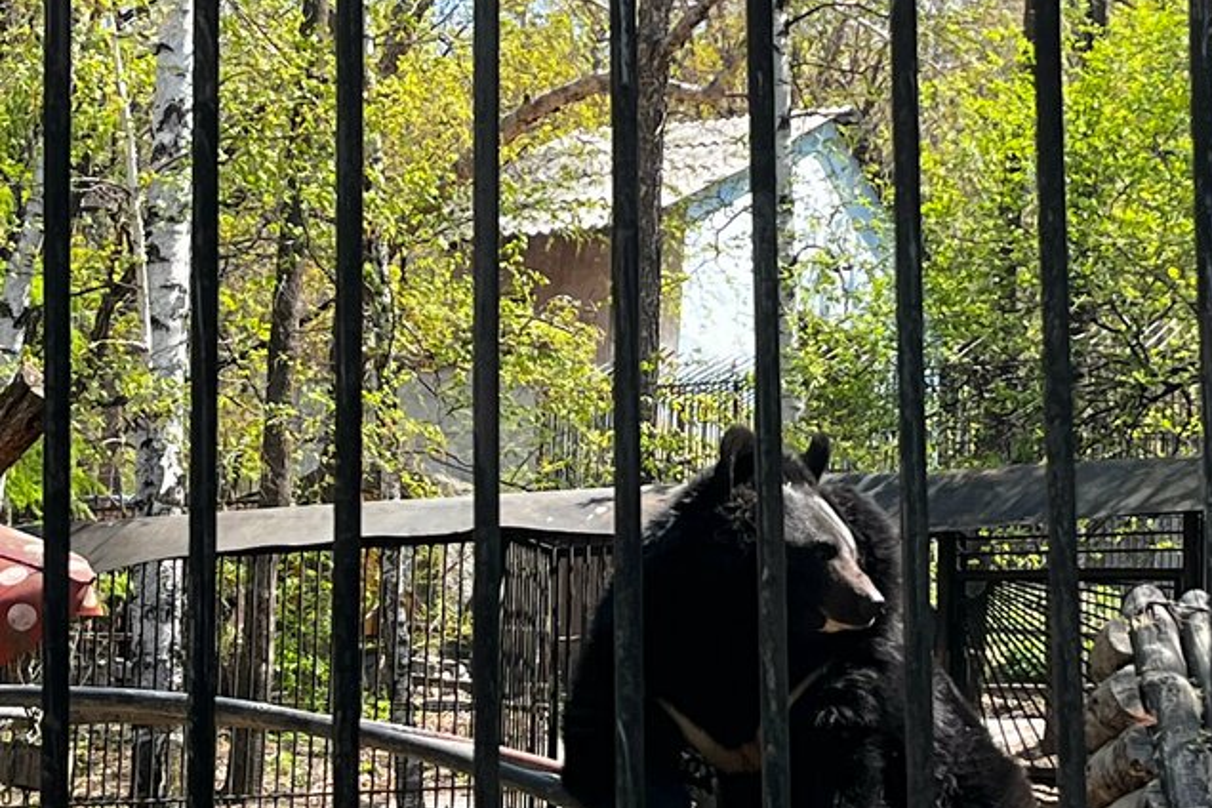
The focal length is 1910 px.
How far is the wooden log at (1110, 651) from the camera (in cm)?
983.6
